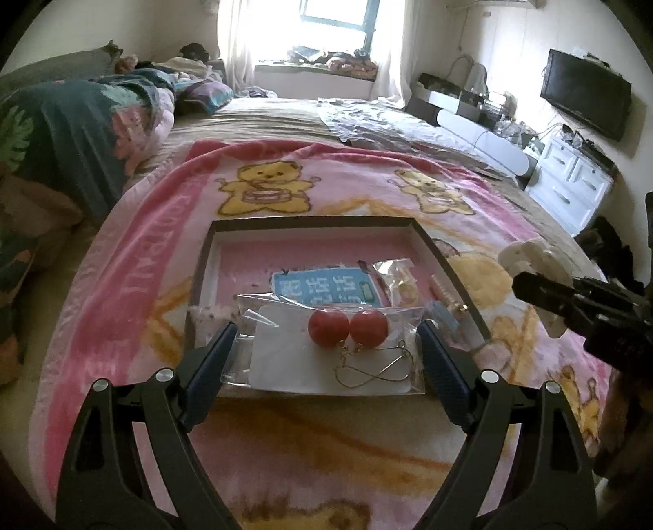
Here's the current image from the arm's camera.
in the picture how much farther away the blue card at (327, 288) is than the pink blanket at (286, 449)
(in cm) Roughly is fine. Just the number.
13
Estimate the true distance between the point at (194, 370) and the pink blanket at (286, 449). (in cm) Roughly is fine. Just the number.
15
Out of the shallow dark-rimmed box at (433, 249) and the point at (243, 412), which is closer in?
point at (243, 412)
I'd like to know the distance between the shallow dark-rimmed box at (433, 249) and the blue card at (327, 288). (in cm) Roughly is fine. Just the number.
16
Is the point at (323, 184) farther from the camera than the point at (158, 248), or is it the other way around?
point at (323, 184)
